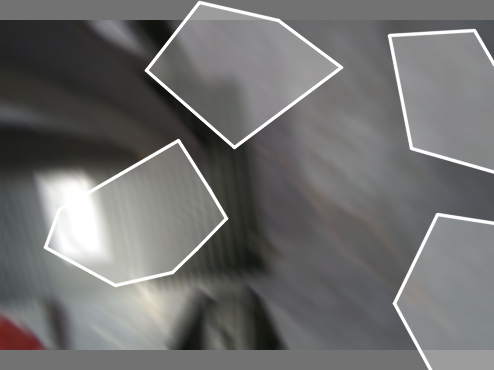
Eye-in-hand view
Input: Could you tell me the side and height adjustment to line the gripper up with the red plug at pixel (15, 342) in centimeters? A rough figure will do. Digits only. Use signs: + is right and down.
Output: -10, 2
